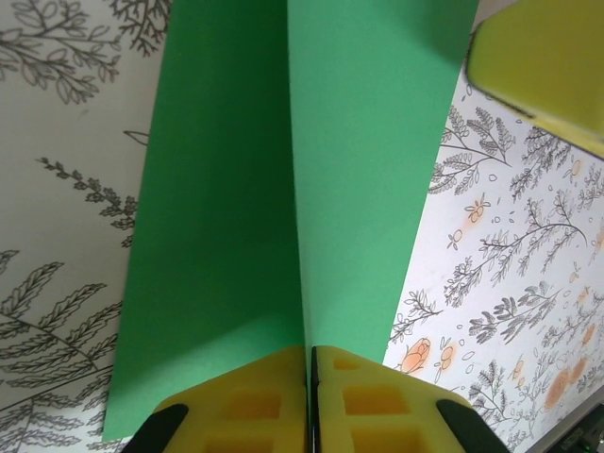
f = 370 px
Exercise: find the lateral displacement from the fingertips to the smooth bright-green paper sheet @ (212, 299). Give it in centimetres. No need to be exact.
3 cm left
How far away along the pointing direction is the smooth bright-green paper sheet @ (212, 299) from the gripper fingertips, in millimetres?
10 mm
